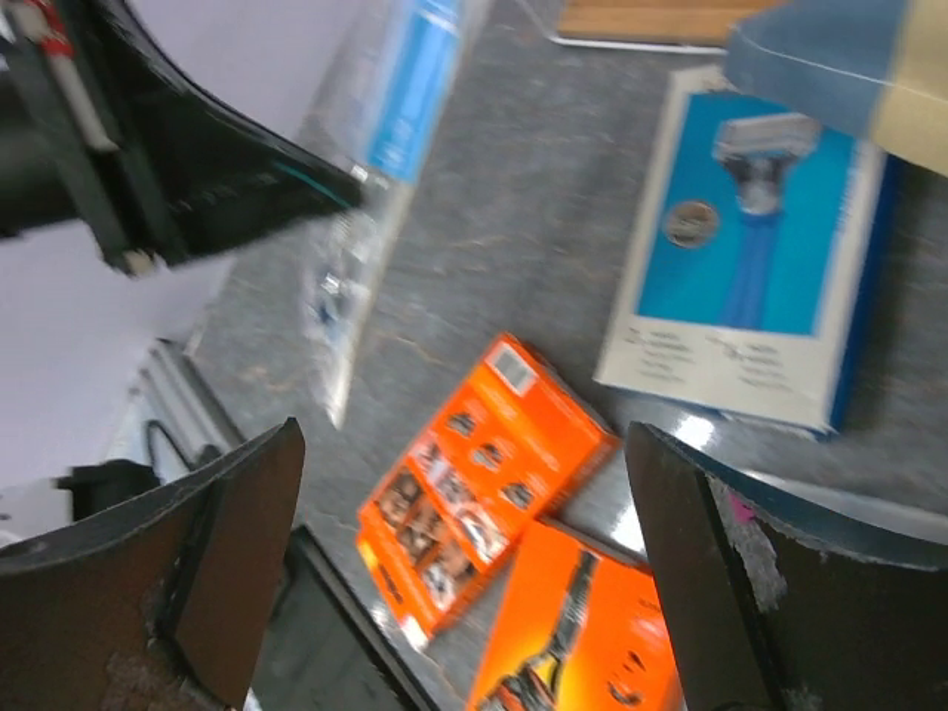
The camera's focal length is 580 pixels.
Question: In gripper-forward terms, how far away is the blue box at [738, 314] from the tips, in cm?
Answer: About 11.9 cm along the axis.

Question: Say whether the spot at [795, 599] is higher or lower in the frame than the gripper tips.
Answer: The spot at [795, 599] is lower in the frame.

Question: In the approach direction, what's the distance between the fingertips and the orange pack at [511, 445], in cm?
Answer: The orange pack at [511, 445] is 10.8 cm ahead.

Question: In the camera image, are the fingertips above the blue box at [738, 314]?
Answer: No.

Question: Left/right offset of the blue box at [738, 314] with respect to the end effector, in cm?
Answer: 13.5 cm right.

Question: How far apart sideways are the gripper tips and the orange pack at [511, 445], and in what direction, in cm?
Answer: Best guess: 2.7 cm right.

